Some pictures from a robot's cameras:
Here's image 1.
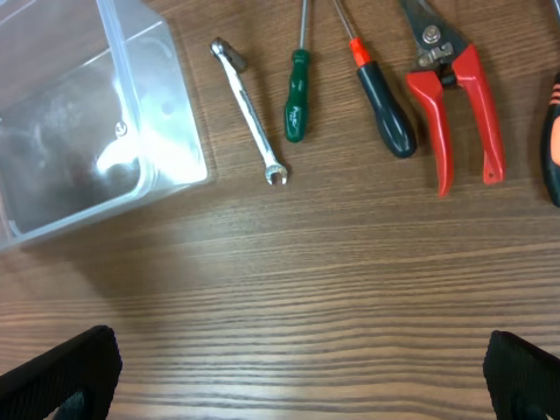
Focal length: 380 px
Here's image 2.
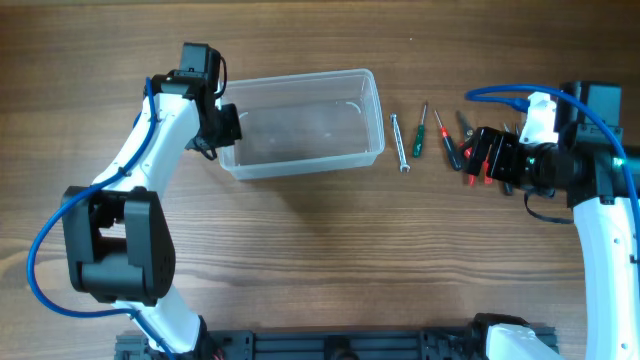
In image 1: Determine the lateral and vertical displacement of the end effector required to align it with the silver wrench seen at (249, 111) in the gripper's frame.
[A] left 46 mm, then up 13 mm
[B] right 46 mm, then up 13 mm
[A] left 46 mm, then up 13 mm
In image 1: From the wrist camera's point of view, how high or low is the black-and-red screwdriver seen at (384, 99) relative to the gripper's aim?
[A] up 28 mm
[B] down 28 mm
[A] up 28 mm
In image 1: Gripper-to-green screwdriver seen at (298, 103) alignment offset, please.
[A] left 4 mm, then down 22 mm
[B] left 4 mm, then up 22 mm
[B] left 4 mm, then up 22 mm
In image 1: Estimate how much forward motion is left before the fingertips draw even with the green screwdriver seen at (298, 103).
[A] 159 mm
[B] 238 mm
[B] 238 mm
